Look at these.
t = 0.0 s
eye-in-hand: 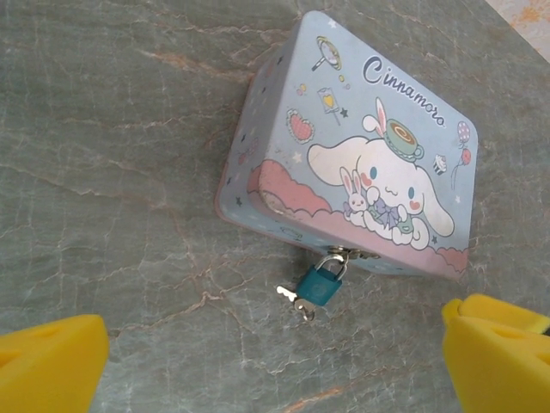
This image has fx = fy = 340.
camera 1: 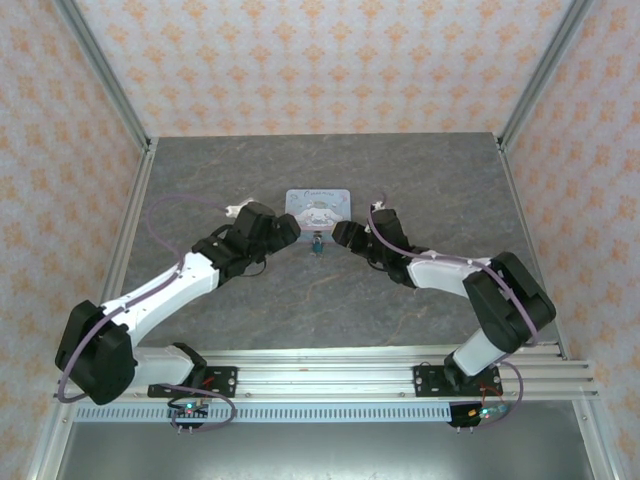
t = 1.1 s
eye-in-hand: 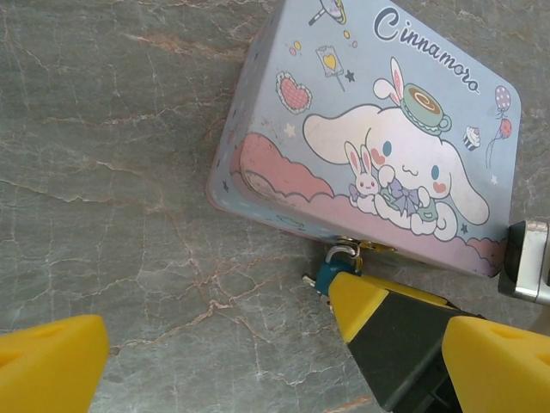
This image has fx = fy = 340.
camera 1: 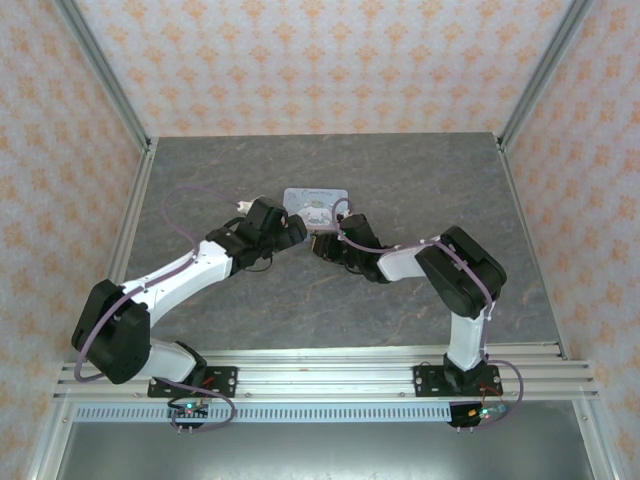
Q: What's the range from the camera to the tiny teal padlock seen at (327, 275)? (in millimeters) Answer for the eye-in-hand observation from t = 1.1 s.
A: 211 millimetres
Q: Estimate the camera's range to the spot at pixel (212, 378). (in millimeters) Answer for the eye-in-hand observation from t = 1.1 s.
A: 197 millimetres
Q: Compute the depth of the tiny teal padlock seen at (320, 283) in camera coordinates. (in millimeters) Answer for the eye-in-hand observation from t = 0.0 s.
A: 234 millimetres
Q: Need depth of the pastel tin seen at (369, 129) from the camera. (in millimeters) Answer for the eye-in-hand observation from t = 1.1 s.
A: 168 millimetres
